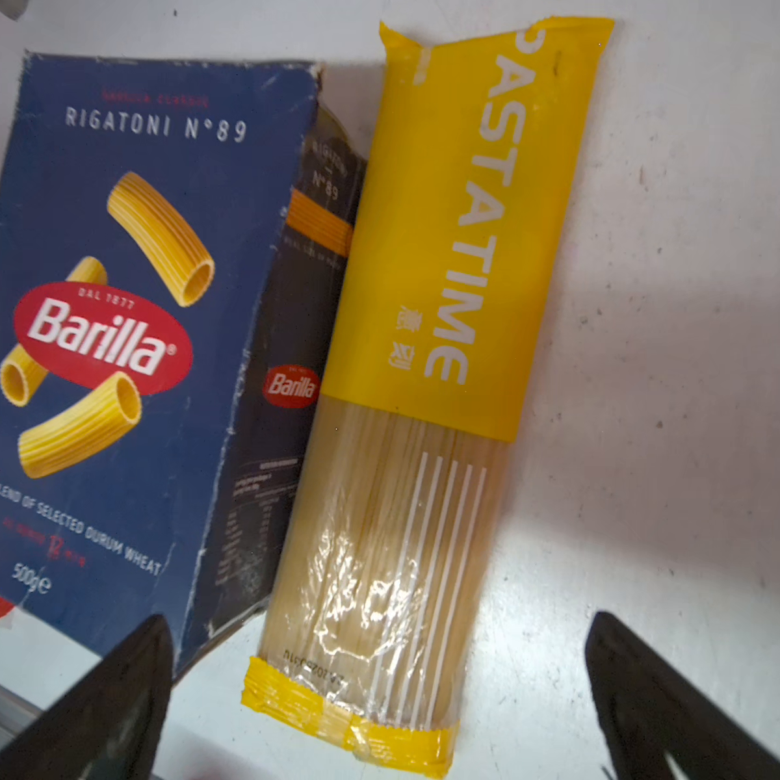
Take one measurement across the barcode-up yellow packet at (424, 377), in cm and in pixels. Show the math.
Physical size ≈ 7.7 cm
Opposite edges: (329, 356), (523, 399)
Size in pixels = √((523 − 329)² + (399 − 356)²) = 199 px
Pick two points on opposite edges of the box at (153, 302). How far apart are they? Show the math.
Physical size ≈ 19.6 cm
Opposite edges: (76, 639), (209, 63)
Size in pixels = √((209 − 76)² + (639 − 63)²) = 591 px
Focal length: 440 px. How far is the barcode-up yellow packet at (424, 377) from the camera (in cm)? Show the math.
Distance = focal length × physical size ÷ size in pixels = 440 × 7.7 ÷ 199 = 17.0 cm
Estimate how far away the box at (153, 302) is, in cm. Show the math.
Distance = focal length × physical size ÷ size in pixels = 440 × 19.6 ÷ 591 = 14.6 cm
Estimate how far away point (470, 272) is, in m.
0.16
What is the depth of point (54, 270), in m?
0.17
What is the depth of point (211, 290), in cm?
14.9
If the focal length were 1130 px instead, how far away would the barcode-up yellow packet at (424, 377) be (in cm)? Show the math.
Distance = focal length × physical size ÷ size in pixels = 1130 × 7.7 ÷ 199 = 43.7 cm
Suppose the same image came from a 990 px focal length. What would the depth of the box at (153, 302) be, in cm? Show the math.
Distance = focal length × physical size ÷ size in pixels = 990 × 19.6 ÷ 591 = 32.8 cm
